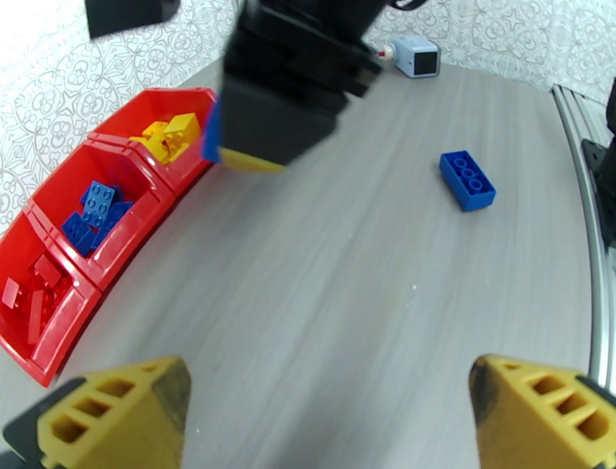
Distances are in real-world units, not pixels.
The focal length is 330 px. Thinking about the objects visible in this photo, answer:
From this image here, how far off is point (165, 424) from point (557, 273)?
0.986 feet

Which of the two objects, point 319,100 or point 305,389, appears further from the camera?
point 305,389

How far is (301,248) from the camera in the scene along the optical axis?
0.898 feet

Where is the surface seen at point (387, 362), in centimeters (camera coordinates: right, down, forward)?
(4.5, 9.5, 20.4)

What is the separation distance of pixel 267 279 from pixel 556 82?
25.60 inches

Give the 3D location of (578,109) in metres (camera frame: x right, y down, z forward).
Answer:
(0.468, -0.209, 0.405)

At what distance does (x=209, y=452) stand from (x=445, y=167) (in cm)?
32.1

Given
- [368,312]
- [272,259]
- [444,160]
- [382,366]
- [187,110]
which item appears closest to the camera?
[382,366]

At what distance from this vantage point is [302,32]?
9.9 cm

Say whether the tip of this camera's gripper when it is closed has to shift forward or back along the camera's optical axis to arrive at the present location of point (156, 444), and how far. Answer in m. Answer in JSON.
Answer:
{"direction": "back", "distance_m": 0.027}

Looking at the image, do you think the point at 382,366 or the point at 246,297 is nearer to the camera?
the point at 382,366

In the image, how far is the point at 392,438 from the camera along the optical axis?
16.9cm

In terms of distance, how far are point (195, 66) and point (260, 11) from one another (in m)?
0.64

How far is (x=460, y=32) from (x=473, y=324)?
561mm

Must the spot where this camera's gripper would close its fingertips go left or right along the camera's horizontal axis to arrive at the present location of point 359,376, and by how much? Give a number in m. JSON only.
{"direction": "right", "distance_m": 0.023}

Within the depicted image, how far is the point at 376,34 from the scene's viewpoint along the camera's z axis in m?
0.59

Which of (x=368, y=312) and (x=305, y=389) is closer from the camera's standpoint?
(x=305, y=389)

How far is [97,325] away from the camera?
236 mm

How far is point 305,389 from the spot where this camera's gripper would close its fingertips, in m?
0.12

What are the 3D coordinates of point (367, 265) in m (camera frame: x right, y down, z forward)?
(0.036, 0.033, 0.256)

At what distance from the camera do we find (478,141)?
348mm

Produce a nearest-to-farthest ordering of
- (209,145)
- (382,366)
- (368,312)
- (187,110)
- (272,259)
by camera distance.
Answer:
(209,145) < (382,366) < (368,312) < (272,259) < (187,110)

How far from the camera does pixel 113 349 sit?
220mm

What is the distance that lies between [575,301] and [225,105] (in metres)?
0.30

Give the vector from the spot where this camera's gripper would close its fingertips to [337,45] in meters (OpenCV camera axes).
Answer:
(0.003, -0.114, 0.015)

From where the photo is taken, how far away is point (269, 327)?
0.754 ft

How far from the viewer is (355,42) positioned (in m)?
0.13
